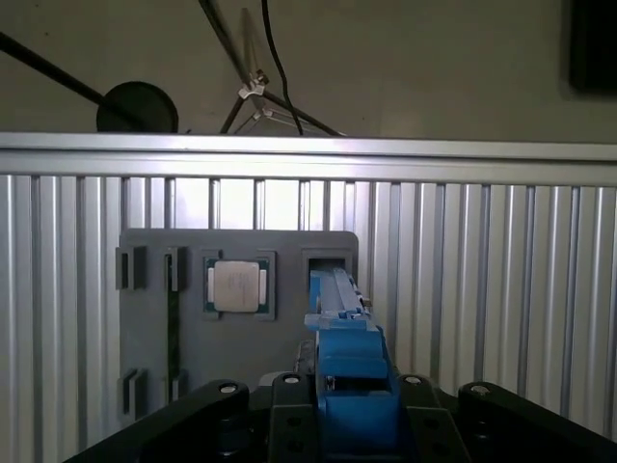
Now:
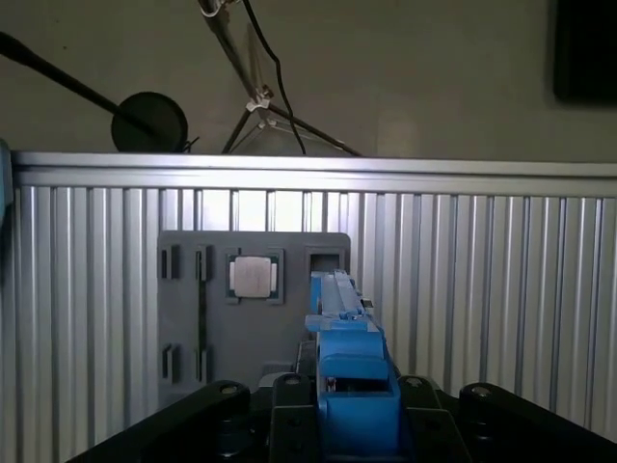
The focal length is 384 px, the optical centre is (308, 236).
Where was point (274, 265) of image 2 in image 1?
[263, 272]
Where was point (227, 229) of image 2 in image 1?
[205, 226]
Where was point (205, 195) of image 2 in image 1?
[179, 185]
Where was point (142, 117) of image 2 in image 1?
[129, 108]
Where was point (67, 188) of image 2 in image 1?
[8, 176]
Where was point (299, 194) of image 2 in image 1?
[295, 184]
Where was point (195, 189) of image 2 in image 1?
[166, 177]
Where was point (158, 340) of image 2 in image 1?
[120, 367]
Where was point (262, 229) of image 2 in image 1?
[249, 226]
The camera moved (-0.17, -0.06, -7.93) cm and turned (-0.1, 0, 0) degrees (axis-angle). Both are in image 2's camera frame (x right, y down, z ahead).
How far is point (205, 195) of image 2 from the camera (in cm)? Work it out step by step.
In image 1: (179, 185)
Lens distortion: small
Without the rotation = (179, 185) rotated by (0.1, 0, 0) degrees = (179, 184)
Disparity in x = 179 - 205 = -26 px
Pixels from centre = 179 - 308 = -129 px
Depth = (focal length * move right - pixels from centre * move ahead) / disparity = (384 * (-0.17) - (-129) * (-7.93)) / (-26) = (-65.28 - 1022.97) / (-26) = -1088.25 / (-26) = 41.9 cm
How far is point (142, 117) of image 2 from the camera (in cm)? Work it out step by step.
In image 1: (129, 108)
Lens distortion: small
Without the rotation = (129, 108) rotated by (0.1, 0, 0) degrees = (129, 107)
Disparity in x = 129 - 142 = -13 px
Pixels from centre = 129 - 308 = -179 px
Depth = (focal length * move right - pixels from centre * move ahead) / disparity = (384 * (-0.17) - (-179) * (-7.93)) / (-13) = (-65.28 - 1419.47) / (-13) = -1484.75 / (-13) = 114.2 cm
